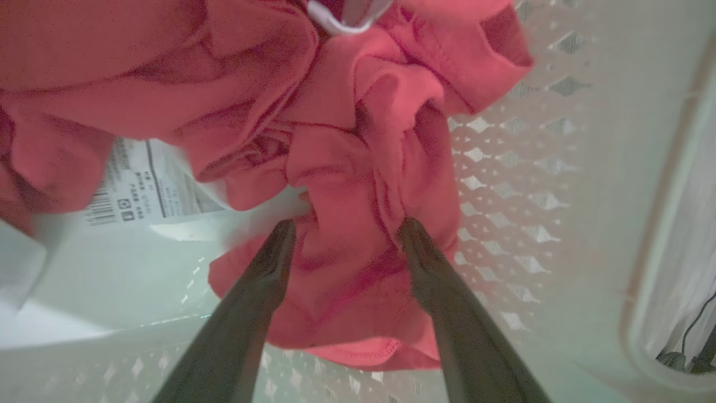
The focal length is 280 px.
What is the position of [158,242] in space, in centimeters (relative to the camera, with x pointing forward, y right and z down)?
(15.3, -11.1, 2.8)

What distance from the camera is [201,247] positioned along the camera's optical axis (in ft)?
0.527

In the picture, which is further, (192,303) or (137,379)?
(192,303)

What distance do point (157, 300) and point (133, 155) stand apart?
0.283 feet

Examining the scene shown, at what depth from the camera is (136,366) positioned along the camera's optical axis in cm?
14.1

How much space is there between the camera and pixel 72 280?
0.139 metres

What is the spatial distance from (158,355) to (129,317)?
2.9cm

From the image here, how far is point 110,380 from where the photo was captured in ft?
0.437

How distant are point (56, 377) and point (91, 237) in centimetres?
7.3

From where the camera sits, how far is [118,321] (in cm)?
15.3

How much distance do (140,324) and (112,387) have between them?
0.034 metres

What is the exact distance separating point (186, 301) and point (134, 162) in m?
0.088

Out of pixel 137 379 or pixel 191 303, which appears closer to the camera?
pixel 137 379

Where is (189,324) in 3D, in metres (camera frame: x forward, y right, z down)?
(0.163, -0.100, 0.080)

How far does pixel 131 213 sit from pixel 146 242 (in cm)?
1.8

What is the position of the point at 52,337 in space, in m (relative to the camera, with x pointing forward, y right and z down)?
(0.140, -0.166, 0.079)

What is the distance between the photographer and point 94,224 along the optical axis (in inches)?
5.42

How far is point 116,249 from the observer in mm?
145

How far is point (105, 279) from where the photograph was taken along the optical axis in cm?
14.6

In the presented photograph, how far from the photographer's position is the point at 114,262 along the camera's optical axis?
0.146m
